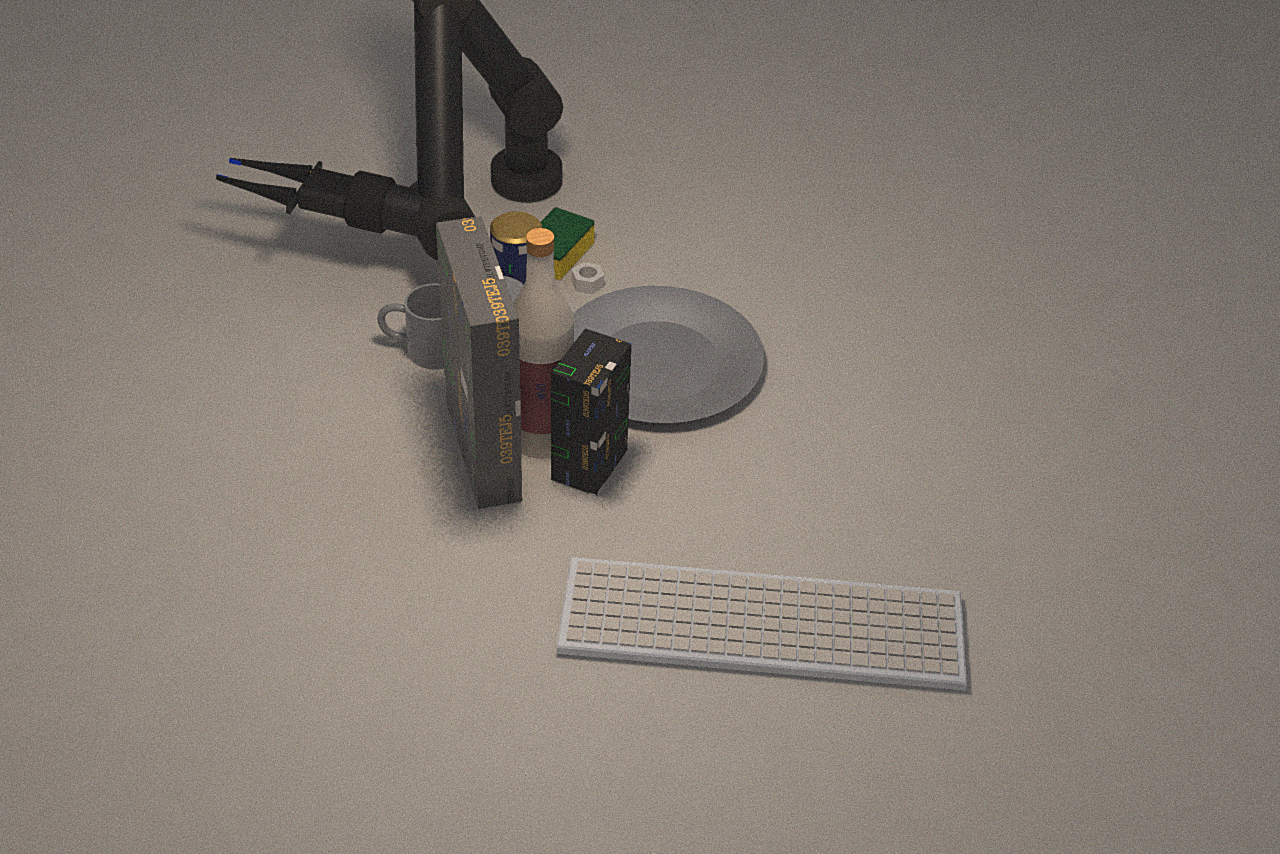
Comparing the keyboard at pixel column 763, row 623 and the spot at pixel column 428, row 234, the more distant object is the spot at pixel column 428, row 234.
By my estimate, the box at pixel column 590, row 411 is 1.91 m from the camera.
From the lens, the bottle at pixel column 540, row 341 is about 1.91 m away.
Of the spot at pixel column 580, row 267 and the spot at pixel column 584, row 358, the shallower in depth is the spot at pixel column 584, row 358.
As the crow flies, the nut at pixel column 587, row 278 to the keyboard at pixel column 763, row 623 is 0.61 m.
Looking through the camera, the spot at pixel column 420, row 45 is about 2.16 m away.
The distance between the lens and the nut at pixel column 587, row 278 is 2.26 m.
The spot at pixel column 952, row 275 is at a depth of 2.32 m.
